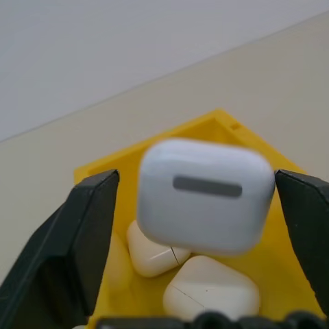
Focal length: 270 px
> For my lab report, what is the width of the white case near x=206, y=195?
approximately 4.6 cm
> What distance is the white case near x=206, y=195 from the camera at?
approximately 9.2 cm
